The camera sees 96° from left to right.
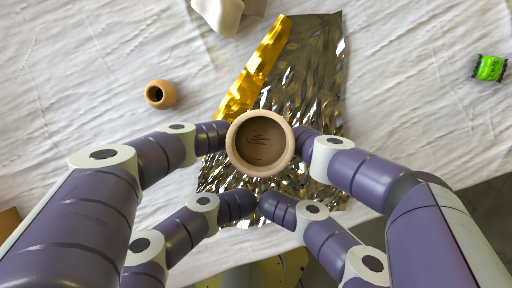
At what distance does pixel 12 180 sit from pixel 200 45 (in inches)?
11.77

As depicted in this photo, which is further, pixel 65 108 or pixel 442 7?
pixel 65 108

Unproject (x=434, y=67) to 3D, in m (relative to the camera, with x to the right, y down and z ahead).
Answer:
(0.202, -0.087, 0.262)

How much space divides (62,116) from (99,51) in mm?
93

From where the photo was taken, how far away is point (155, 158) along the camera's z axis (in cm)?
12.7

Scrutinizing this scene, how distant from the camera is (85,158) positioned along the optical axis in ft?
0.349

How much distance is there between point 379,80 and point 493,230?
134.8 centimetres

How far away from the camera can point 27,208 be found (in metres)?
0.305

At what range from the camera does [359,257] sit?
0.136 meters

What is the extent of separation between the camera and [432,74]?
263 millimetres

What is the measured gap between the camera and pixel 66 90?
0.910ft

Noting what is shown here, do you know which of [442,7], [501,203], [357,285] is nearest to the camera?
[357,285]

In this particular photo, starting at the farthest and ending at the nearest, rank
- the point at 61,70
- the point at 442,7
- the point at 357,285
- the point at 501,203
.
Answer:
the point at 501,203
the point at 61,70
the point at 442,7
the point at 357,285

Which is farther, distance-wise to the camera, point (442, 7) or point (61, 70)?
point (61, 70)

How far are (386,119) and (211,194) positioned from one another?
220mm

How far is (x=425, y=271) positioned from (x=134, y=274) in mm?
125

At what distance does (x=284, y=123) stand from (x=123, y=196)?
0.340 ft

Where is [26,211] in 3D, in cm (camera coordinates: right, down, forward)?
(-30.4, 8.9, 30.6)

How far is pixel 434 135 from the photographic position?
27.4 cm

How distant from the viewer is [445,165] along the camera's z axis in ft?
0.917

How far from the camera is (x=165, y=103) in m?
0.260

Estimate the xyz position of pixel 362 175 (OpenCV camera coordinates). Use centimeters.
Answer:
(5.7, 1.7, 12.3)
